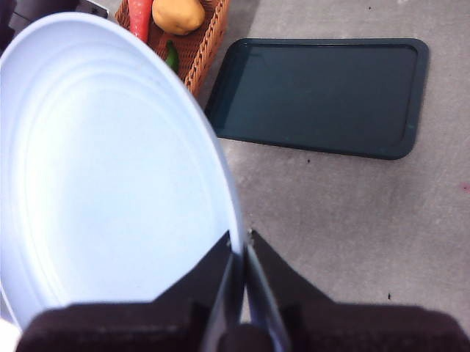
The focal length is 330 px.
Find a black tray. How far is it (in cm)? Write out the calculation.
Position in the image: (333, 95)
Edge pixels: (217, 77), (420, 101)
Span in the image = √((420 - 217)² + (101 - 77)²) = 204 px
True span ≈ 26.6 cm
Depth = focal length · true span / span in the image = 330 · 26.6 / 204 = 43.0 cm
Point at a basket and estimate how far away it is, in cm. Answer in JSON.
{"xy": [200, 60], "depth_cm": 43.1}
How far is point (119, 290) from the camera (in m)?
0.198
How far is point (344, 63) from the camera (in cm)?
42.9
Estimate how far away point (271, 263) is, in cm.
10.0
